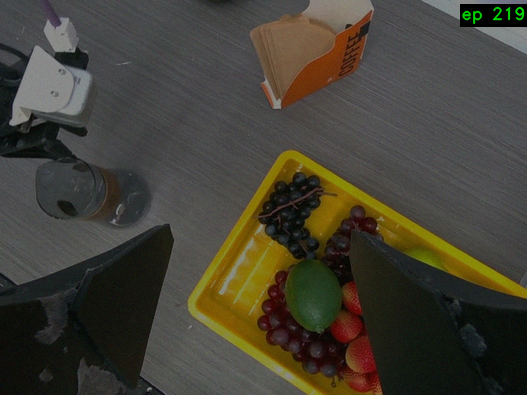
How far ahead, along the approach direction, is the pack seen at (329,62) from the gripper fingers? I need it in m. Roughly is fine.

0.32m.

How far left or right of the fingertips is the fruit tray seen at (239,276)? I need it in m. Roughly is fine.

Left by 0.03m.

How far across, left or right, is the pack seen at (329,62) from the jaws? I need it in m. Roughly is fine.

Right by 0.09m.

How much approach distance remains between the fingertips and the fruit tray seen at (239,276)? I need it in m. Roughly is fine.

0.13m.

